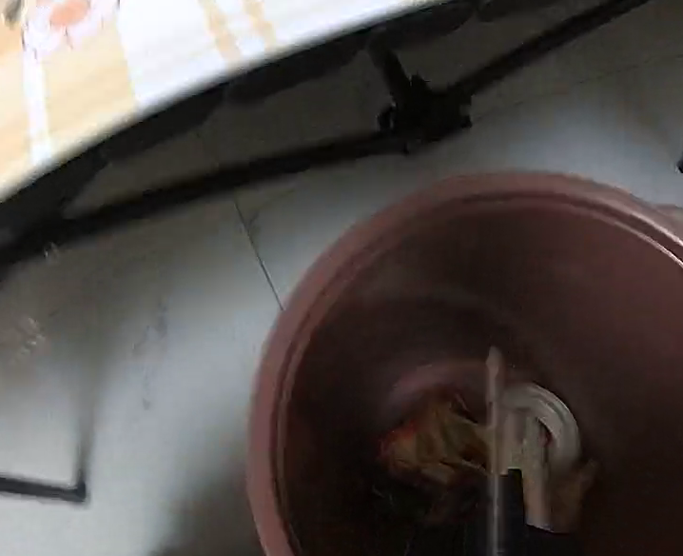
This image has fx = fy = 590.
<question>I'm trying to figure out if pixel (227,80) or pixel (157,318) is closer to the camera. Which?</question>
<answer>pixel (227,80)</answer>
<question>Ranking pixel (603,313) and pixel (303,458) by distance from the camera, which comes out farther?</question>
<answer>pixel (603,313)</answer>
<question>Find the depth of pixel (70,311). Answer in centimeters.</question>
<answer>63.5</answer>
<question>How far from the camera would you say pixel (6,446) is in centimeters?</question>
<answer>58.3</answer>
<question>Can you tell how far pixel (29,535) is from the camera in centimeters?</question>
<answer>54.6</answer>
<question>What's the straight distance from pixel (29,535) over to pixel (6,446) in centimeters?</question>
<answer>10.3</answer>
